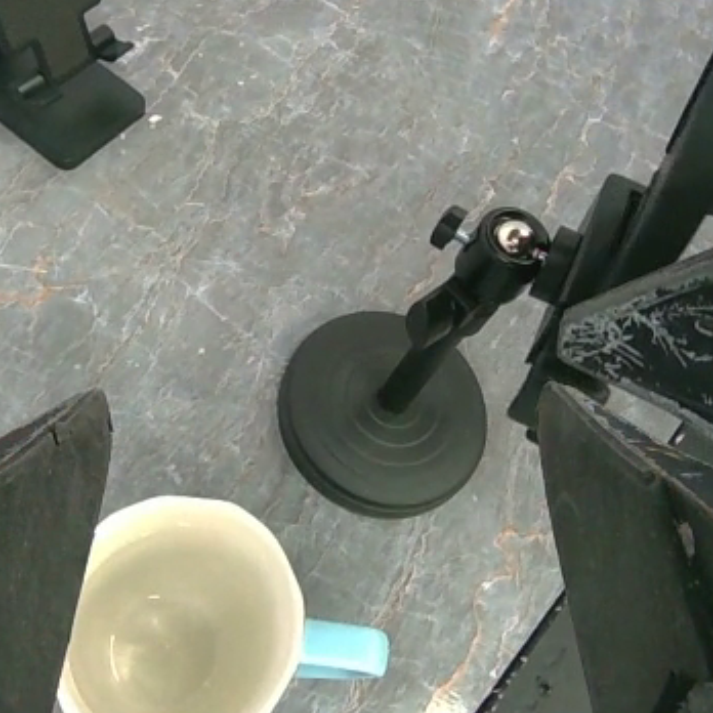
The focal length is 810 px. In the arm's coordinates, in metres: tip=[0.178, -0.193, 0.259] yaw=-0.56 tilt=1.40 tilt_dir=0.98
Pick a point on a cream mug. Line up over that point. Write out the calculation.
Cream mug: at (175, 630)
Going straight down, the gripper lands at: (235, 574)
Gap right in the image ≈ -0.017 m
Gap up in the image ≈ -0.012 m
Image right, in the arm's axes = (cos(yaw), sin(yaw)) = (cos(-0.56), sin(-0.56)) = (0.847, -0.531)
Image up, in the arm's axes = (-sin(yaw), cos(yaw)) = (0.531, 0.847)
Move = gap right · image right + gap up · image up = -0.017 · (0.847, -0.531) + (-0.012) · (0.531, 0.847) = (-0.021, -0.001) m
New position = tip + move = (0.178, -0.193) + (-0.021, -0.001) = (0.157, -0.194) m
Length of the move = √((-0.021)² + (-0.001)²) = 0.021 m
Lined up already (within 0.02 m)? 0.021 ≥ 0.02, so no
